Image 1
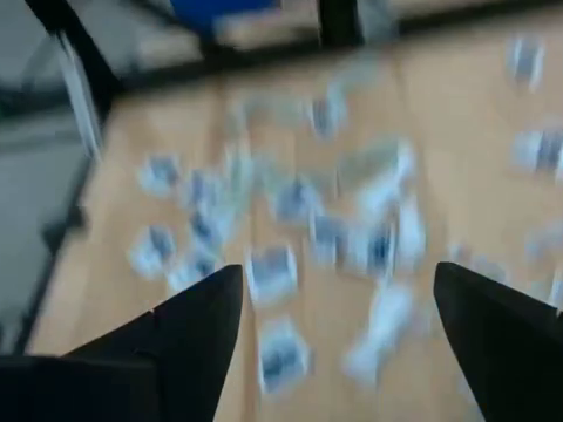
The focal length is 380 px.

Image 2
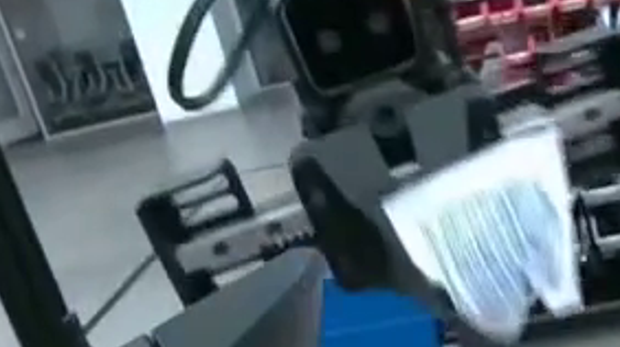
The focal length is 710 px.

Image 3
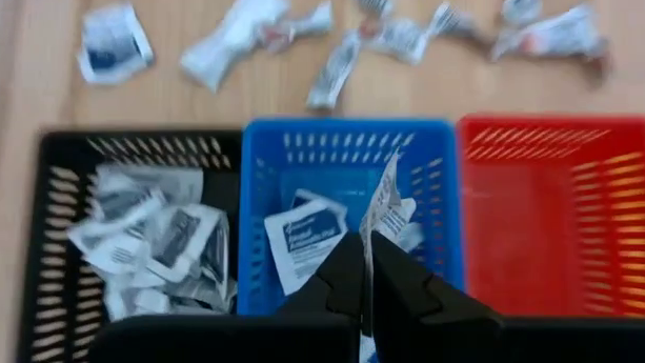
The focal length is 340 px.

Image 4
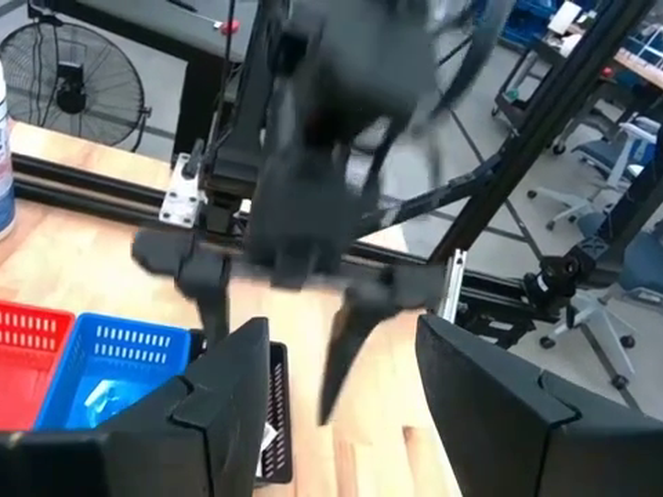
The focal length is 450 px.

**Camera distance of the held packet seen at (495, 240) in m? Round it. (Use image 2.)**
about 0.18 metres

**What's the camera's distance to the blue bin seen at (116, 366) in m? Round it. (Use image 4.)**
about 0.46 metres

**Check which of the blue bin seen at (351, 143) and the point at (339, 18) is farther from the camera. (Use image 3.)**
the point at (339, 18)

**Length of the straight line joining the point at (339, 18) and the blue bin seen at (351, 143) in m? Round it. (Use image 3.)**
about 0.11 metres

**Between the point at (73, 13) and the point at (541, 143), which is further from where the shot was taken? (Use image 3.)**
the point at (73, 13)

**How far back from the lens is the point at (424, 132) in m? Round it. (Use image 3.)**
about 0.18 metres

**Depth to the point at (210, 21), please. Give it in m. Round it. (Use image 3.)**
about 0.25 metres

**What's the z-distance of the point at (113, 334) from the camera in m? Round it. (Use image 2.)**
about 3.26 metres

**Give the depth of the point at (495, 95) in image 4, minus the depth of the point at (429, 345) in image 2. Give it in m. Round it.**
2.75 metres

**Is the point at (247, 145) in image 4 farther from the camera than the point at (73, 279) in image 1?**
yes

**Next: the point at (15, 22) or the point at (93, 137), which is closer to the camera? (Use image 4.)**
the point at (93, 137)

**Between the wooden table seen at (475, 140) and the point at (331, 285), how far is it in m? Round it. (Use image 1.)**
about 0.23 metres

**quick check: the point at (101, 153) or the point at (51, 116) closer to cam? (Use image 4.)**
the point at (101, 153)

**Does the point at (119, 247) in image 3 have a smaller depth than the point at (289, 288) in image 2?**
no

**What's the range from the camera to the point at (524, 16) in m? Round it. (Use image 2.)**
about 2.03 metres

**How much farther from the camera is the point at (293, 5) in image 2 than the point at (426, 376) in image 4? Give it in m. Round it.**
0.15 metres

